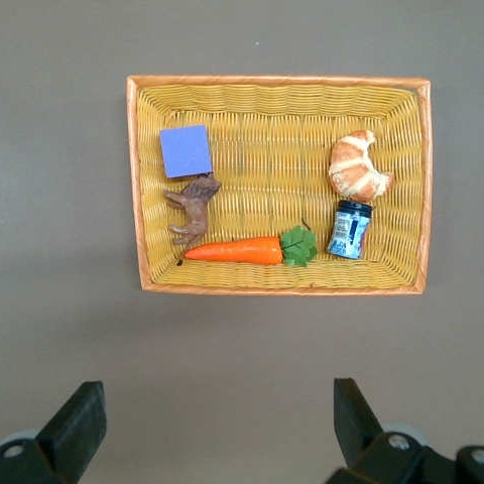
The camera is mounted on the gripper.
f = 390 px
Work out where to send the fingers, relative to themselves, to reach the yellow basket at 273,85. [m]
Right by 0.049 m; up by 0.221 m; forward by 0.358 m.
